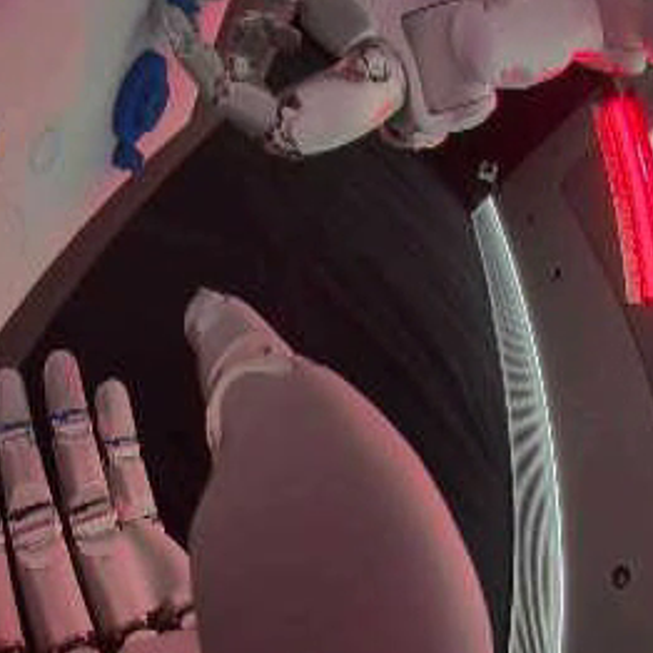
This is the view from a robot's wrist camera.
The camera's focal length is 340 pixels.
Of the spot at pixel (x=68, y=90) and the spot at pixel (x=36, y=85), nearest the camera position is the spot at pixel (x=36, y=85).
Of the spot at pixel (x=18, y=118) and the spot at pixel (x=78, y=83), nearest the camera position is the spot at pixel (x=18, y=118).
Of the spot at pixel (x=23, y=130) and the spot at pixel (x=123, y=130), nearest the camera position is the spot at pixel (x=23, y=130).
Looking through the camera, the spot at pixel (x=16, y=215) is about 0.132 m away.
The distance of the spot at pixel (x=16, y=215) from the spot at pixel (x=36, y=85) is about 0.063 m.
